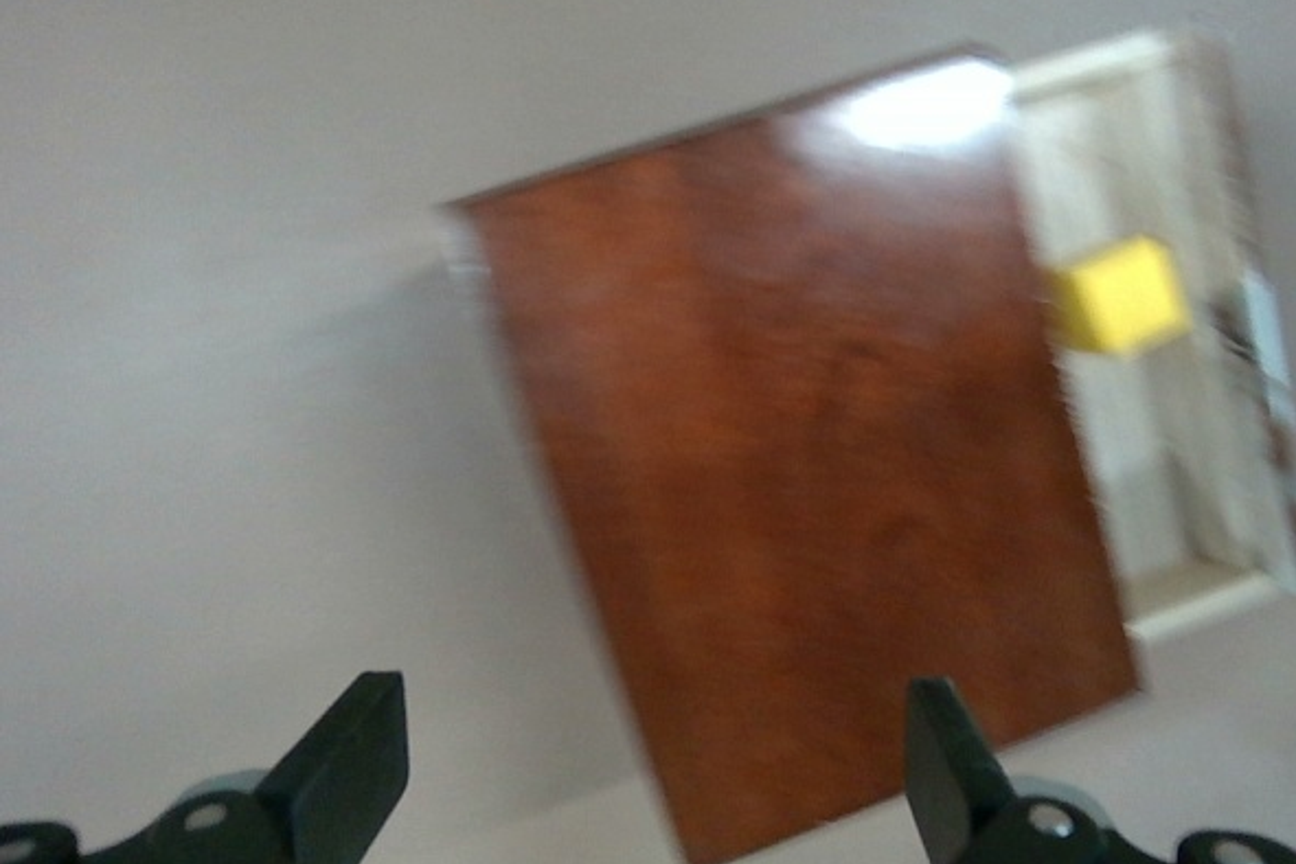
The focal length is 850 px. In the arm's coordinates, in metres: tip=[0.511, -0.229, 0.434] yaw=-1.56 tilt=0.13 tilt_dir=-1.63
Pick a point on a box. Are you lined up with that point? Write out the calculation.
Box: pixel (790, 457)
Where the gripper would land: (622, 488)
Offset right in the picture ≈ 0.079 m
Offset up in the picture ≈ 0.011 m
Picture right, in the arm's axes = (cos(yaw), sin(yaw)) = (cos(-1.56), sin(-1.56)) = (0.011, -1.000)
Picture up, in the arm's axes = (-sin(yaw), cos(yaw)) = (1.000, 0.011)
Move = offset right × picture right + offset up × picture up = 0.079 × (0.011, -1.000) + 0.011 × (1.000, 0.011) = (0.012, -0.079) m
Target = tip + move = (0.511, -0.229) + (0.012, -0.079) = (0.523, -0.308) m
Length of the move = √(0.012² + (-0.079)²) = 0.080 m
Lined up (within 0.02 m)? 0.080 ≥ 0.02, so no
